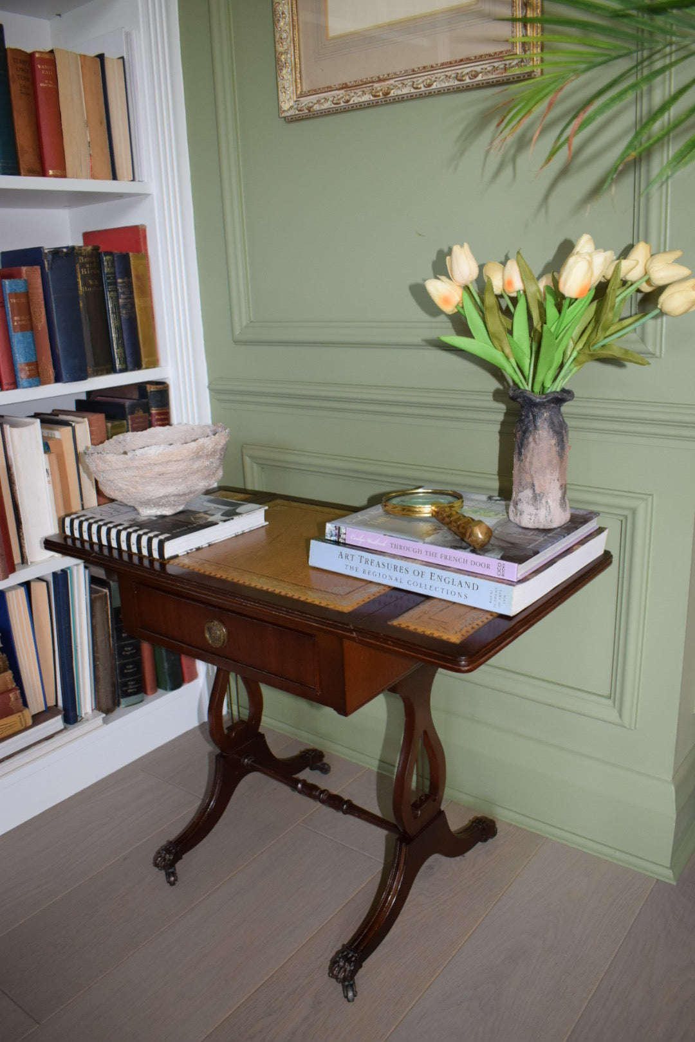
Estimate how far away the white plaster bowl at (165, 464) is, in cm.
163.6
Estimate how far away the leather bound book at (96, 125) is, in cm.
194.0
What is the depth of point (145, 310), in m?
2.092
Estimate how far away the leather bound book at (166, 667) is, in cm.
227.3
